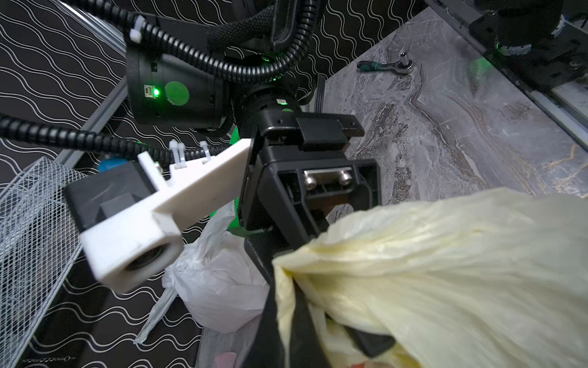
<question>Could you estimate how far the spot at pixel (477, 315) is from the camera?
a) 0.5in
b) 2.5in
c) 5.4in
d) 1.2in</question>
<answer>b</answer>
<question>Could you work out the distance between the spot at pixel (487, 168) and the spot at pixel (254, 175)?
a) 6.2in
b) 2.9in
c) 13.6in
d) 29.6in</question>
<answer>c</answer>
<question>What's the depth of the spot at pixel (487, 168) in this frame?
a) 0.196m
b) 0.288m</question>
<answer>b</answer>
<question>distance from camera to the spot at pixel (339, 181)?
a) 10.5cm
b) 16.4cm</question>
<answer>a</answer>
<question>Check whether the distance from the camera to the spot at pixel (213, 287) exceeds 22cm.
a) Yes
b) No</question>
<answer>a</answer>
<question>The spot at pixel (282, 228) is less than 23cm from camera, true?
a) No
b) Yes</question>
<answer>b</answer>
